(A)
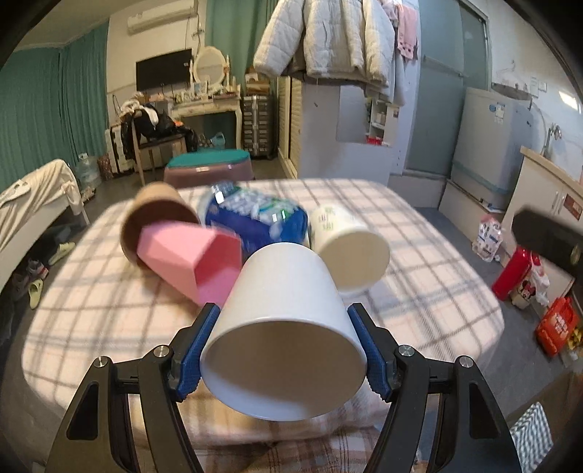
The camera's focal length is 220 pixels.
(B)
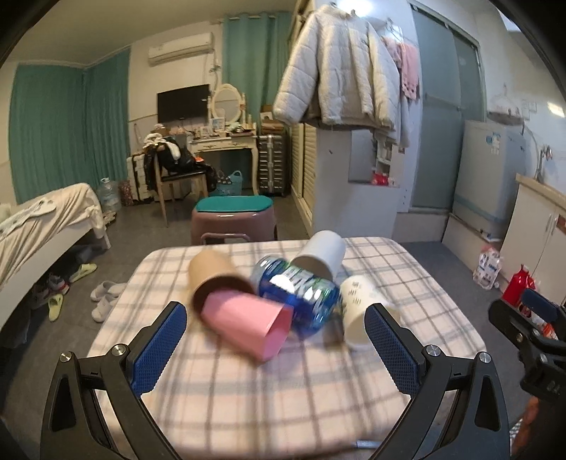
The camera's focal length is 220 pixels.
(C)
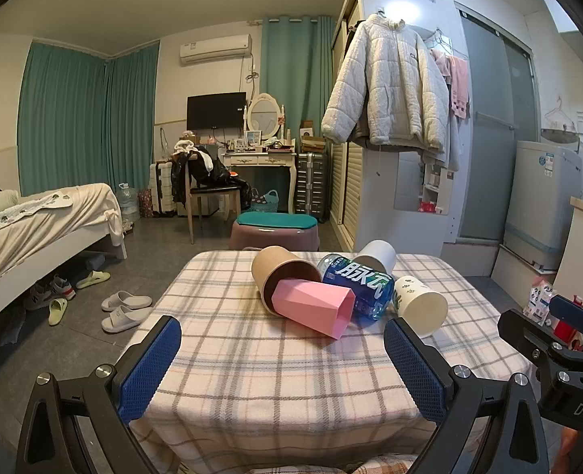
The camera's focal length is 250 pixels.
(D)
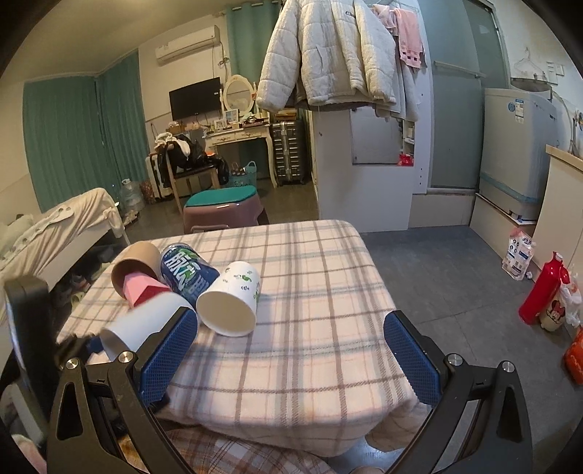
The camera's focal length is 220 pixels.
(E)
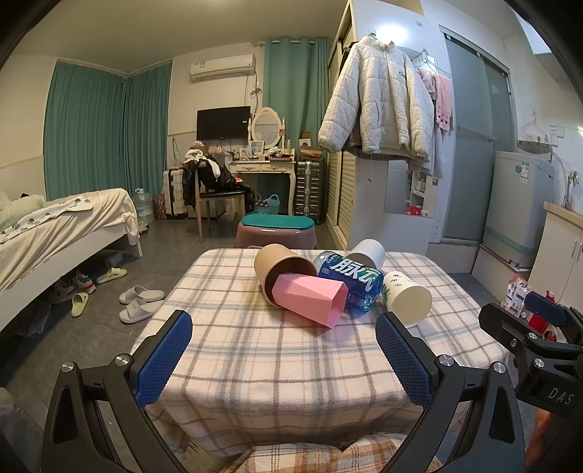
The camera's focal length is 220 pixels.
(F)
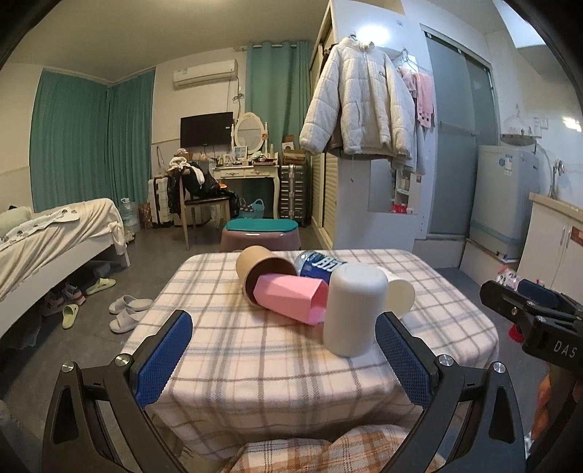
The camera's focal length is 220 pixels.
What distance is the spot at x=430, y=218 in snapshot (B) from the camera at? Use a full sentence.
The z-distance from the camera to the spot at x=430, y=218 in snapshot (B) is 141.8 cm.
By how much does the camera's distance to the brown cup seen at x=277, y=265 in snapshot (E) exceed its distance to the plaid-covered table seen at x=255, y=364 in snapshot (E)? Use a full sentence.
Taking the plaid-covered table seen at x=255, y=364 in snapshot (E) as the reference, the brown cup seen at x=277, y=265 in snapshot (E) is farther away by 10.0 cm.
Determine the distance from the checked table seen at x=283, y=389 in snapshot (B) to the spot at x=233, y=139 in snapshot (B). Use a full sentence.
From the checked table seen at x=283, y=389 in snapshot (B) to the spot at x=233, y=139 in snapshot (B) it is 236.0 cm.
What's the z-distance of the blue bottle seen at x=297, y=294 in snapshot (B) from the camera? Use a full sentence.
The z-distance from the camera to the blue bottle seen at x=297, y=294 in snapshot (B) is 25.2 cm.
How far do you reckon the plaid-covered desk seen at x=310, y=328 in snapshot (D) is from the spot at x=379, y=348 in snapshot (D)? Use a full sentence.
The direct distance between the plaid-covered desk seen at x=310, y=328 in snapshot (D) and the spot at x=379, y=348 in snapshot (D) works out to 8.6 cm.
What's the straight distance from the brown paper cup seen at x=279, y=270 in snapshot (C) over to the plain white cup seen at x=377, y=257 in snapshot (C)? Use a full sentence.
The vector from the brown paper cup seen at x=279, y=270 in snapshot (C) to the plain white cup seen at x=377, y=257 in snapshot (C) has a length of 16.2 cm.
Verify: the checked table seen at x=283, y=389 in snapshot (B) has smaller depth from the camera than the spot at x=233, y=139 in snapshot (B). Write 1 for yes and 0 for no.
1
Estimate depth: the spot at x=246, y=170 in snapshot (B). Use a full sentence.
The spot at x=246, y=170 in snapshot (B) is at a depth of 247.4 cm.
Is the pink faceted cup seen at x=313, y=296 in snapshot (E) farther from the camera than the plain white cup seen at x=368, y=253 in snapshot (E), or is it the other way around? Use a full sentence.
Of the pink faceted cup seen at x=313, y=296 in snapshot (E) and the plain white cup seen at x=368, y=253 in snapshot (E), the more distant from the viewpoint is the plain white cup.
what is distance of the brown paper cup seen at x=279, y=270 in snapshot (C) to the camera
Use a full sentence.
Relative to the camera, the brown paper cup seen at x=279, y=270 in snapshot (C) sits at a depth of 34.1 cm.
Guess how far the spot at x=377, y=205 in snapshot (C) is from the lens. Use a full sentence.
The distance between the lens and the spot at x=377, y=205 in snapshot (C) is 134.9 cm.
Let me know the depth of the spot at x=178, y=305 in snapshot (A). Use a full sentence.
The camera is separated from the spot at x=178, y=305 in snapshot (A) by 19.2 cm.
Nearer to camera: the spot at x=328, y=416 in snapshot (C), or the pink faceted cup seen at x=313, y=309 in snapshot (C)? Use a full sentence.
Comparing the spot at x=328, y=416 in snapshot (C) and the pink faceted cup seen at x=313, y=309 in snapshot (C), the smaller distance from the camera belongs to the spot at x=328, y=416 in snapshot (C).
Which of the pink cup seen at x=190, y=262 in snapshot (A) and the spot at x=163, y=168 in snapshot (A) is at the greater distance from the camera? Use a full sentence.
As for the pink cup seen at x=190, y=262 in snapshot (A) and the spot at x=163, y=168 in snapshot (A), the farther away is the spot at x=163, y=168 in snapshot (A).
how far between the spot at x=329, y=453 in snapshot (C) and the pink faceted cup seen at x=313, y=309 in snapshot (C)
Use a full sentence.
Going straight from the spot at x=329, y=453 in snapshot (C) to the pink faceted cup seen at x=313, y=309 in snapshot (C) covers 18.2 cm.
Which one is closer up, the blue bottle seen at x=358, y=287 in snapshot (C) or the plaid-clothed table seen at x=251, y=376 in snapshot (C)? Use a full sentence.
Of the blue bottle seen at x=358, y=287 in snapshot (C) and the plaid-clothed table seen at x=251, y=376 in snapshot (C), the one in front from the camera's view is the plaid-clothed table.
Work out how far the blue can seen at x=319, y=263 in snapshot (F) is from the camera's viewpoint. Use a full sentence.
The camera sees the blue can seen at x=319, y=263 in snapshot (F) at a depth of 35.7 cm.
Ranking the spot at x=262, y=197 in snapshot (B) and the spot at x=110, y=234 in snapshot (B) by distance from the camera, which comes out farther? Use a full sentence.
Given the spot at x=262, y=197 in snapshot (B) and the spot at x=110, y=234 in snapshot (B), the farther one from the lens is the spot at x=110, y=234 in snapshot (B).
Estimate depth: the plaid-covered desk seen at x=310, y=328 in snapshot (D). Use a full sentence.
Measured from the camera, the plaid-covered desk seen at x=310, y=328 in snapshot (D) is 25.7 cm away.
